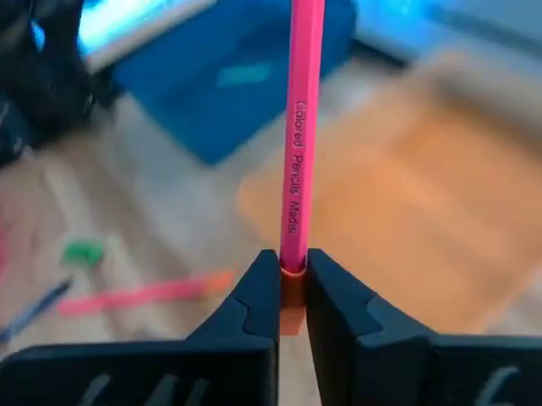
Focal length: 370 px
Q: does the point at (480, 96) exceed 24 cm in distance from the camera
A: Yes.
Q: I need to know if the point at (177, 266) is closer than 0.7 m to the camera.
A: Yes.
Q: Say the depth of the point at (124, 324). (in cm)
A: 32.2 cm.
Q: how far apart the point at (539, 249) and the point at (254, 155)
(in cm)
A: 27.3 cm.
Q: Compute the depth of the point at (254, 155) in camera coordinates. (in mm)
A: 411 mm.
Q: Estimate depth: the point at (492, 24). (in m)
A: 0.461 m.
